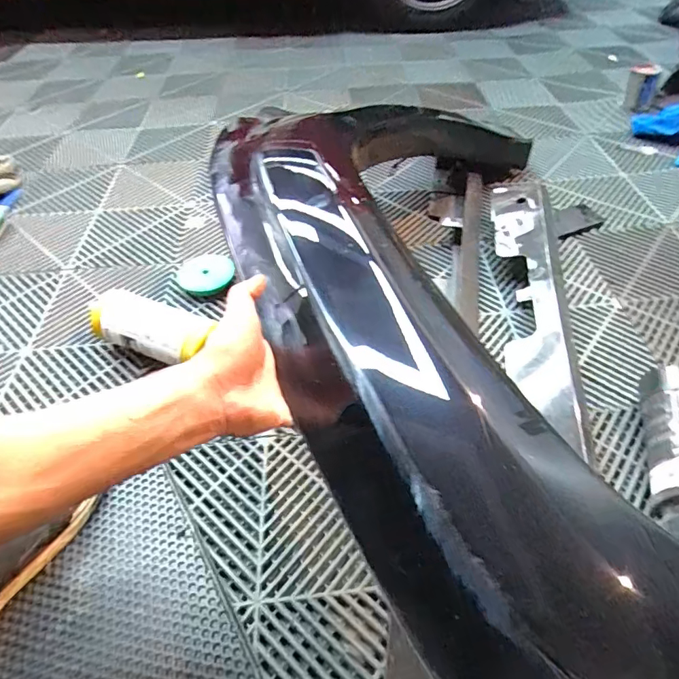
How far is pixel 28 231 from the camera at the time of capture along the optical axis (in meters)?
1.01

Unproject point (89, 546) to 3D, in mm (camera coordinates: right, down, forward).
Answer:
(-287, 238, 592)

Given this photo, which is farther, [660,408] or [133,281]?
[133,281]

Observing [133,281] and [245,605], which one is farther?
[133,281]

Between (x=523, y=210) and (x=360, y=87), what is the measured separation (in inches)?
34.51

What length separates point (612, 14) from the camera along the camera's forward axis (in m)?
1.98

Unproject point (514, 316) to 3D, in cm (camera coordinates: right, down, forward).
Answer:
(29.4, -4.0, 78.9)

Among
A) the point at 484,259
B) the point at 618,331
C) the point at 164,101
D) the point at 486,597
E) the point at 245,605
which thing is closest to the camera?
the point at 486,597

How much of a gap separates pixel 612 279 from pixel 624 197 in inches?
11.31

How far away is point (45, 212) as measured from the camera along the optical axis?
1.06 m

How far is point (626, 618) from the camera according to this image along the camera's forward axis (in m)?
0.29

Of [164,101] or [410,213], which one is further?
[164,101]

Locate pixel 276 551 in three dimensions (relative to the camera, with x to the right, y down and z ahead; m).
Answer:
(-0.071, 0.243, 0.578)

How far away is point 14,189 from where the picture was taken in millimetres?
1111

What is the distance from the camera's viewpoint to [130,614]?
54.2 centimetres

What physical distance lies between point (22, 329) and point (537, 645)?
0.88 meters

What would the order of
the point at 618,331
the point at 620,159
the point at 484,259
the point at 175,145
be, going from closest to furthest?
the point at 618,331 → the point at 484,259 → the point at 620,159 → the point at 175,145

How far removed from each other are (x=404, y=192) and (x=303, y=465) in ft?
2.19

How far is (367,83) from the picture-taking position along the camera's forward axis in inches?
58.12

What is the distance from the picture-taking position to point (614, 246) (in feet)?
2.91

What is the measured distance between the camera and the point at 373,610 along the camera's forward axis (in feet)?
1.75

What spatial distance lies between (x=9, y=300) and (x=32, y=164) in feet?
1.77

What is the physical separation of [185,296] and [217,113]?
970 mm
